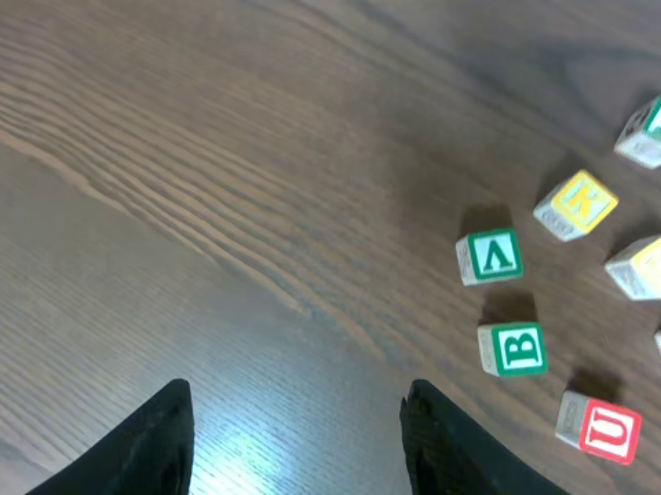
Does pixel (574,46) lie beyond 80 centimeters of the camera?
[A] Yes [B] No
[B]
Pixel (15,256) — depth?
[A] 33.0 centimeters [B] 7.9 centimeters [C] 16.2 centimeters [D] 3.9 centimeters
[A]
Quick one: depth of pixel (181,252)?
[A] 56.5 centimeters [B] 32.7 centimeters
[B]
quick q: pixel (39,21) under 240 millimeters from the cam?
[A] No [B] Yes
[A]
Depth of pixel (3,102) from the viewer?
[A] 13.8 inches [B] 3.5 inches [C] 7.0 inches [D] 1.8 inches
[A]
